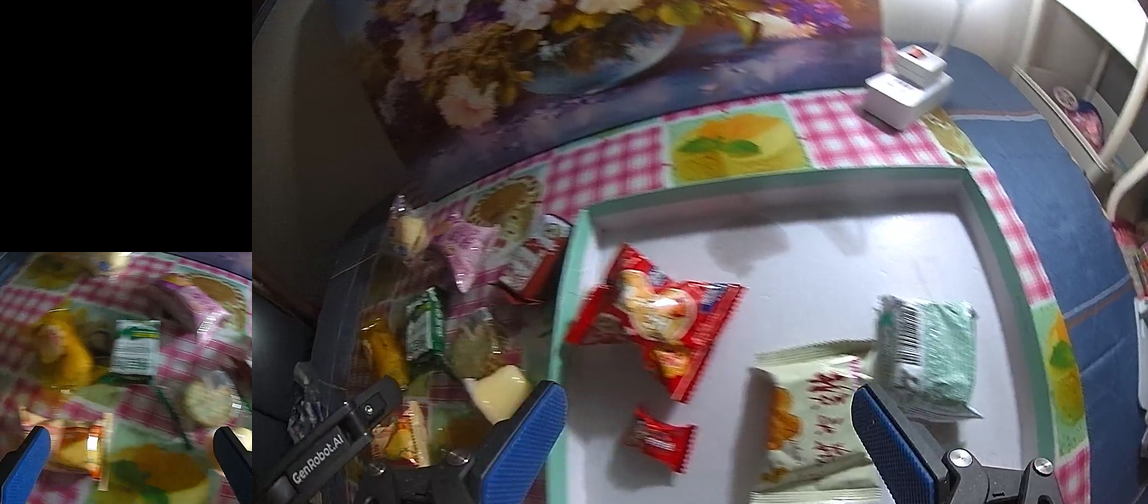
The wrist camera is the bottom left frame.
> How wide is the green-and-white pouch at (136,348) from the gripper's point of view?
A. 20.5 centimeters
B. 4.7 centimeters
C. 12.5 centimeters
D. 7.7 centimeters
B
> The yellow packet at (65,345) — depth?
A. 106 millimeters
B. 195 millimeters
B
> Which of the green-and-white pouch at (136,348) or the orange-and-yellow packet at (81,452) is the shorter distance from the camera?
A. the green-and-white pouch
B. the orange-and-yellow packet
B
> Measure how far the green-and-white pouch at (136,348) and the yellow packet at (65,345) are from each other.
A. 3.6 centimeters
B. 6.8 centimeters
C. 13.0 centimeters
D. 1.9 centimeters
B
